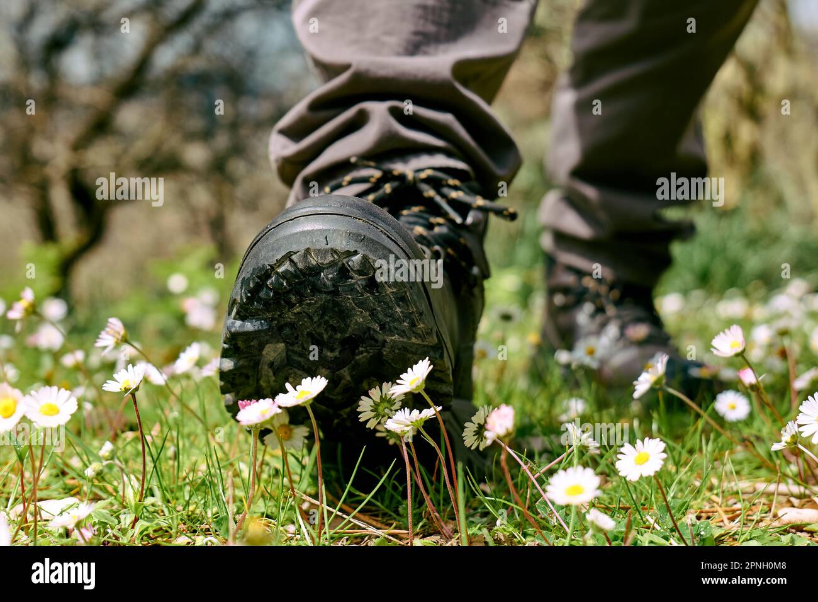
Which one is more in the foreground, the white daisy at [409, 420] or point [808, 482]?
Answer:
The white daisy at [409, 420] is closer.
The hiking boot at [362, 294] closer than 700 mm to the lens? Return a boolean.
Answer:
true
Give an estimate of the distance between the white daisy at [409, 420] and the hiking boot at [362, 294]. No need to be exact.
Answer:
Somewhere around 58 mm.
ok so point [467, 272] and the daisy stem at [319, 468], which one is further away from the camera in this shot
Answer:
The farther one is point [467, 272].
